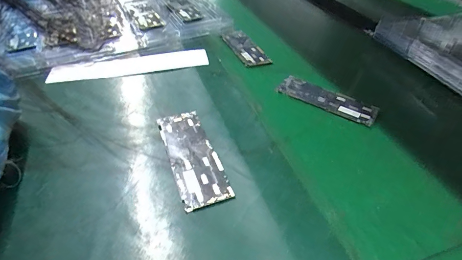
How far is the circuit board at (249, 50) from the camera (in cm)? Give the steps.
Edge pixels: (221, 35), (272, 63)
True span ≈ 9.4 cm
Span in pixels = √((272 - 221)² + (63 - 35)²) = 58 px
Focal length ≈ 300 px
Distance = focal length · true span / span in pixels = 300 · 9.4 / 58 = 48.6 cm
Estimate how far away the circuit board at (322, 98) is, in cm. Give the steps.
Edge pixels: (280, 83), (376, 117)
True span ≈ 13.2 cm
Span in pixels = √((376 - 280)² + (117 - 83)²) = 102 px
Distance = focal length · true span / span in pixels = 300 · 13.2 / 102 = 38.8 cm
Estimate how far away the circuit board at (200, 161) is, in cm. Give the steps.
Edge pixels: (179, 113), (210, 205)
True span ≈ 9.4 cm
Span in pixels = √((210 - 179)² + (205 - 113)²) = 97 px
Distance = focal length · true span / span in pixels = 300 · 9.4 / 97 = 29.1 cm
